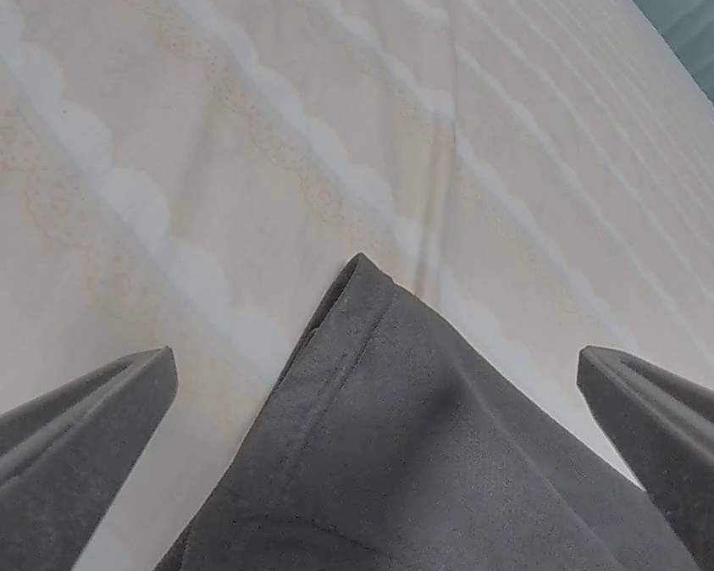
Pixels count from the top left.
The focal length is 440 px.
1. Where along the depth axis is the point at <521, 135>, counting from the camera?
0.262 m
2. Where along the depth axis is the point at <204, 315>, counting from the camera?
0.132 m
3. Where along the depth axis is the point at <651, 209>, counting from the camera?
0.348 m
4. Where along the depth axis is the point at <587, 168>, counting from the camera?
0.301 m
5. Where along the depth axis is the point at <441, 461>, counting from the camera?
0.149 m
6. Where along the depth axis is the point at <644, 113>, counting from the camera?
0.457 m
